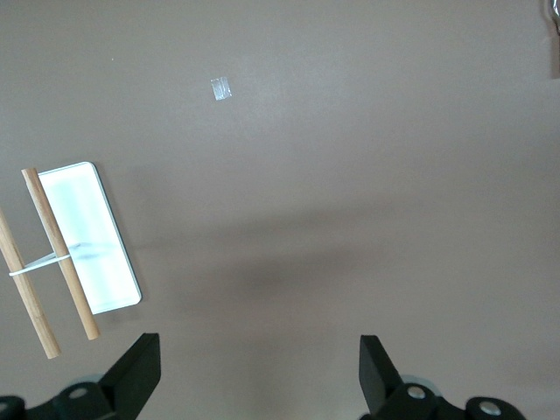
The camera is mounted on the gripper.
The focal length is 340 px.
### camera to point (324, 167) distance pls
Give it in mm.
Close to 531 millimetres.

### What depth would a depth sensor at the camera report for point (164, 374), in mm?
597 millimetres.

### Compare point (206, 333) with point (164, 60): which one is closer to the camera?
Looks like point (164, 60).

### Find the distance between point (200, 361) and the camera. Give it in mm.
Close to 594 millimetres.

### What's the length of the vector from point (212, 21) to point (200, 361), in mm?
About 550 millimetres, straight-line.

